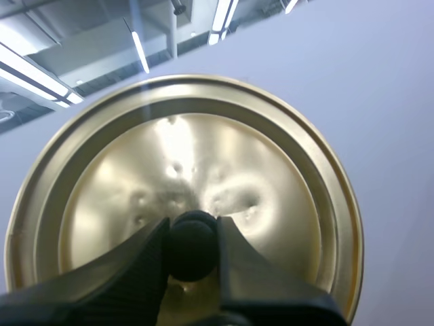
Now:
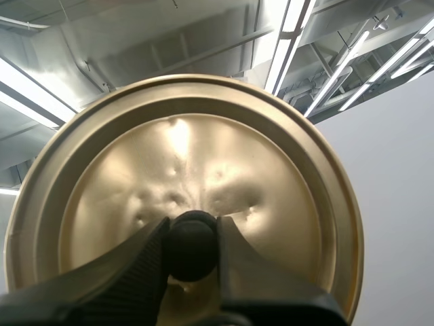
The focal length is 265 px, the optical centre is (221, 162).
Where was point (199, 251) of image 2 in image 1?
moved
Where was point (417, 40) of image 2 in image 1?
out of view
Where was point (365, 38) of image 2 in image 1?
out of view
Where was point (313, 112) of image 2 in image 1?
hidden
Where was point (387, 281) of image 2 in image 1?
hidden
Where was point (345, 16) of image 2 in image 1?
out of view
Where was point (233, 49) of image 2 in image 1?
out of view
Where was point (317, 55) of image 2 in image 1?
out of view
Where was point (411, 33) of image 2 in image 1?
out of view
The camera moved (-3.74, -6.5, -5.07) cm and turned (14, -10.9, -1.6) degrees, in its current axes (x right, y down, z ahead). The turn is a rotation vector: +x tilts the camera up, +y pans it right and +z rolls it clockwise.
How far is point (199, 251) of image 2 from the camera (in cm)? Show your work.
In image 1: it moved, so can't triangulate
Estimated depth ≈ 11.5 cm
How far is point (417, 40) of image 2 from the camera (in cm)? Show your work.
In image 1: out of view, so can't triangulate
Estimated depth ≈ 325.3 cm
